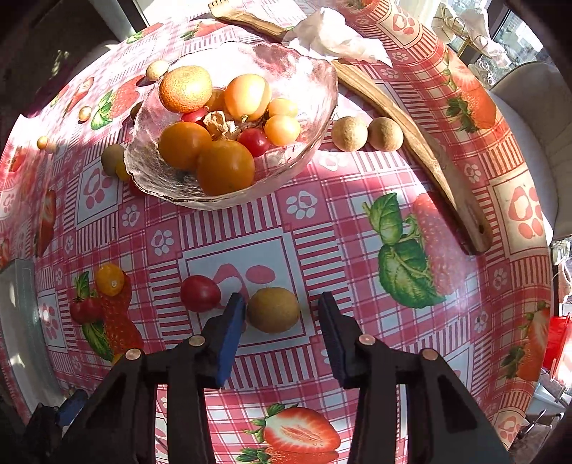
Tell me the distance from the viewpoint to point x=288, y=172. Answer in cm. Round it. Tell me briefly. About 10 centimeters.
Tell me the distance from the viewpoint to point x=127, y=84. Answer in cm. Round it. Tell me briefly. About 18 centimeters.
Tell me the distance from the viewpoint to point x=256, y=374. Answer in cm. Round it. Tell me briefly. About 12 centimeters.
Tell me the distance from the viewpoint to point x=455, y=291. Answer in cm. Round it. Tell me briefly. About 12 centimeters.
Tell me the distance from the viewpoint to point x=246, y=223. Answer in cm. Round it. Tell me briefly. About 14 centimeters.
